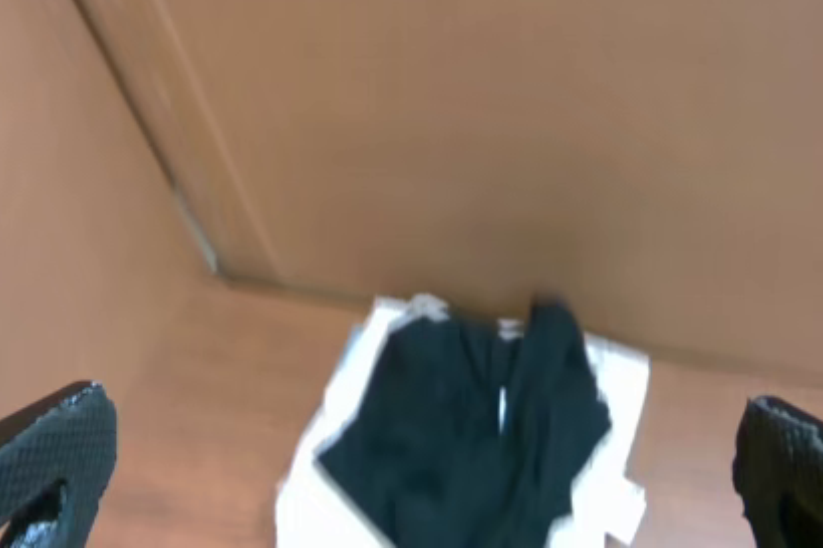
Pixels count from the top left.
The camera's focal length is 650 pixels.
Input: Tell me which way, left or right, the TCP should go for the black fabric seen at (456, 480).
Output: Right.
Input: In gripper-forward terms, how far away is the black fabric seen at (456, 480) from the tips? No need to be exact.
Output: 28 centimeters.
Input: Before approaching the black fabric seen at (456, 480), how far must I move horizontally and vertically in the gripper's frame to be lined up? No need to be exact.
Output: Right by 2 centimeters, down by 35 centimeters.
